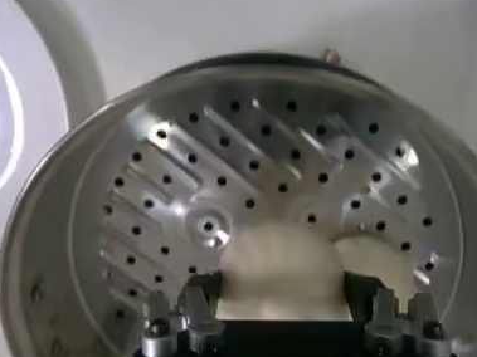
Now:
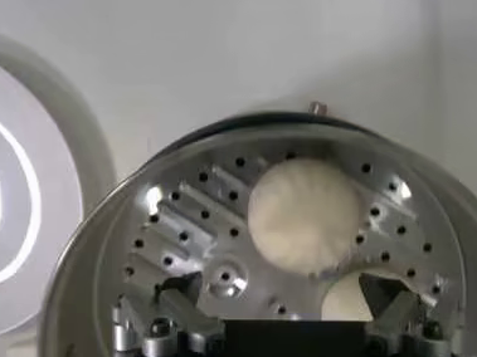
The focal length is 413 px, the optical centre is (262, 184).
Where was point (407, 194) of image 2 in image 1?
[414, 162]
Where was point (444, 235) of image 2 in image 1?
[448, 211]
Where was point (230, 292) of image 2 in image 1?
[212, 243]
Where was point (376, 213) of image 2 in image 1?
[378, 178]
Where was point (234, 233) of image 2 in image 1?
[222, 182]
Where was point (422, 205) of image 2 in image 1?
[428, 176]
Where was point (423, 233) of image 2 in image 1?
[425, 205]
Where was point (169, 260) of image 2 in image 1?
[150, 203]
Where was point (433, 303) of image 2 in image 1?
[426, 281]
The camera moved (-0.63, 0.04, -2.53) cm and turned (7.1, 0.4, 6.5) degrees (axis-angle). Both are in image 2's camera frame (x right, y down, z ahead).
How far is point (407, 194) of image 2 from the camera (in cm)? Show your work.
Same point in image 1: (414, 162)
Lens distortion: small
Corrected for the turn = (414, 162) rotated by (-7.1, -0.4, -6.5) degrees = (410, 196)
Disparity in x = 410 - 407 = 3 px, too small to triangulate
Estimated depth ≈ 29.6 cm
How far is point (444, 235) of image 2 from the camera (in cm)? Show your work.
Same point in image 1: (448, 211)
Lens distortion: small
Corrected for the turn = (448, 211) rotated by (-7.1, -0.4, -6.5) degrees = (452, 241)
Disparity in x = 452 - 444 = 8 px, too small to triangulate
Estimated depth ≈ 30.1 cm
